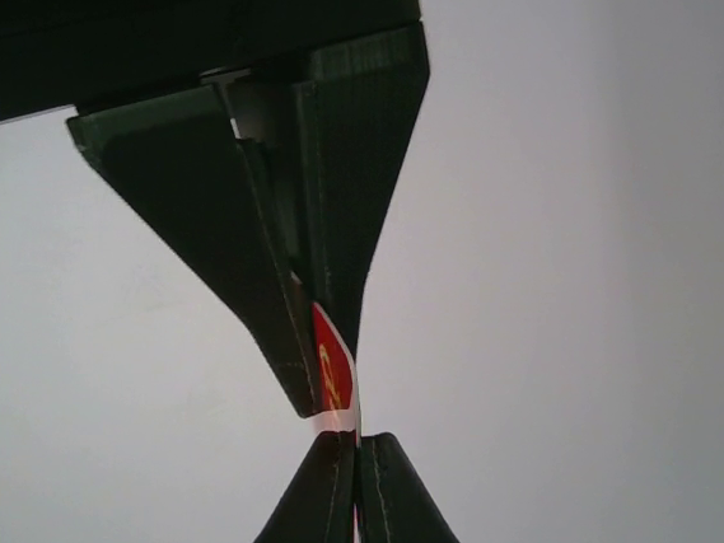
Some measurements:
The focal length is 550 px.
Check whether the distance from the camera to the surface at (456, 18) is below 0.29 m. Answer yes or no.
No.

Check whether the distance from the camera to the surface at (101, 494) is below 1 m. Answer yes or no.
Yes.

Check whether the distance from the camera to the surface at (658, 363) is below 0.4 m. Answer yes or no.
No.

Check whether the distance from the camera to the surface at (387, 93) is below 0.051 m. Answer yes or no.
No.

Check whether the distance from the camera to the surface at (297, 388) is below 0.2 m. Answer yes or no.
Yes.

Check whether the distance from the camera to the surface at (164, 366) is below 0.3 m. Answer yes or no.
No.

